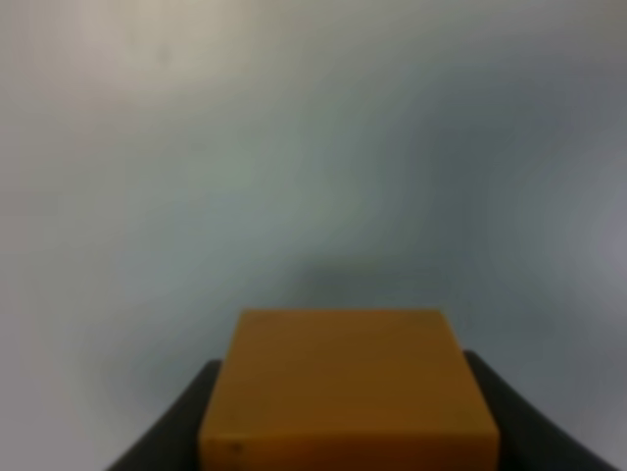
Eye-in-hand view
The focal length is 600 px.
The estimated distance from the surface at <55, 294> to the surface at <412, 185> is 10.6 centimetres.
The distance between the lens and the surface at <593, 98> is 16.3 centimetres.
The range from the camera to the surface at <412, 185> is 16.6 centimetres.
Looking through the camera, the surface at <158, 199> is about 16.7 centimetres away.
